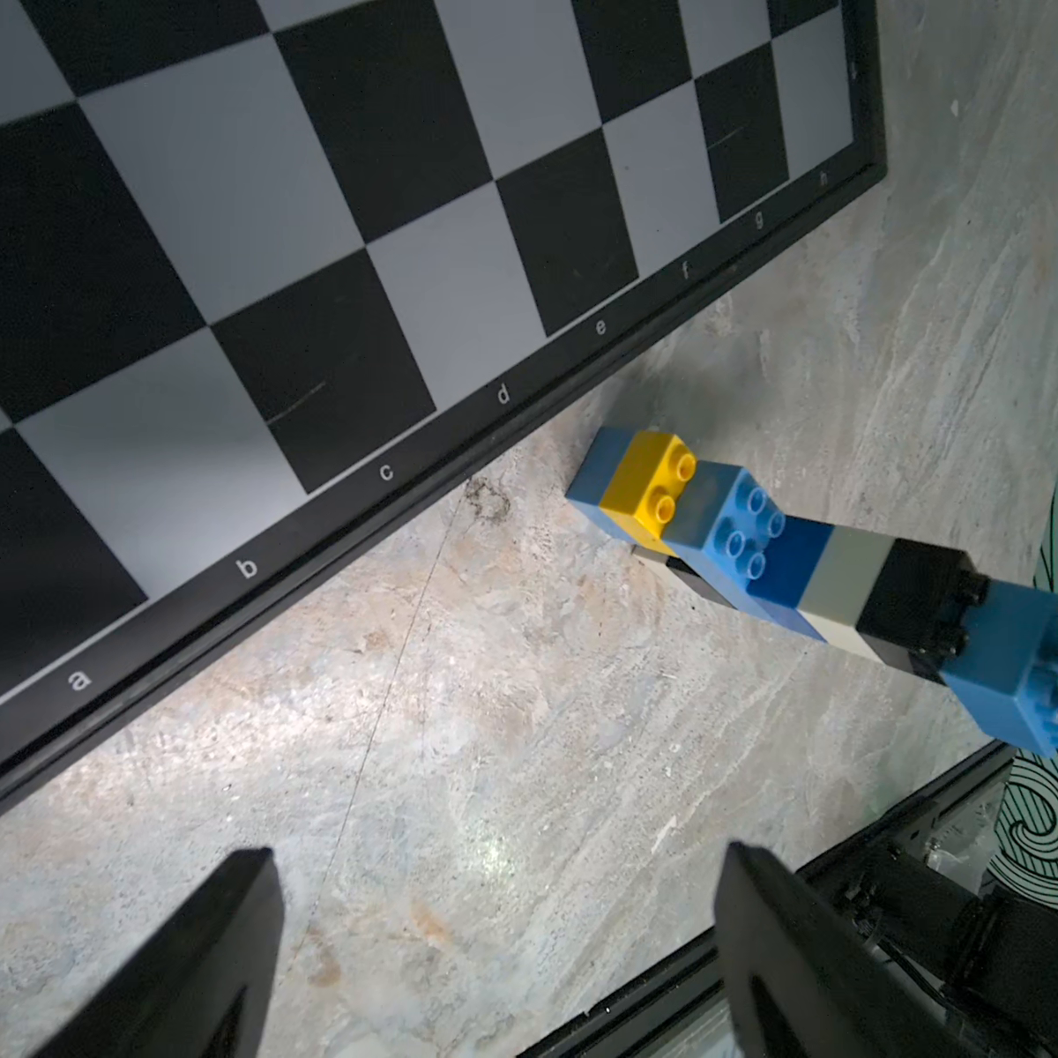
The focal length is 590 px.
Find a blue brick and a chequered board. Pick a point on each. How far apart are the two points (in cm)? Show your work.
Blue brick: at (720, 531), depth: about 20.9 cm
Chequered board: at (91, 266), depth: about 11.2 cm
Gap in the image plane: about 16.2 cm
Depth gap = 20.9 - 11.2 = 9.7 cm
Total distance = sqrt(gap in the image plane^2 + depth gap^2) = sqrt(16.2^2 + 9.7^2) = 18.9 cm
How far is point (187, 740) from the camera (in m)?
0.18
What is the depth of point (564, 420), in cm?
22.9
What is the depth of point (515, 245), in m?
0.16
